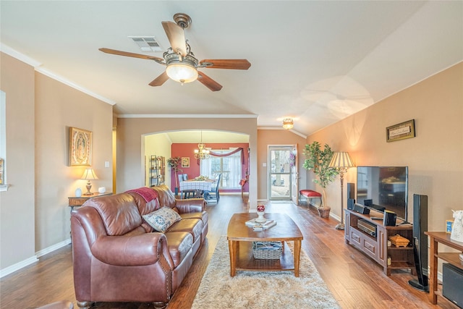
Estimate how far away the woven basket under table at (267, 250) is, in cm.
280.5
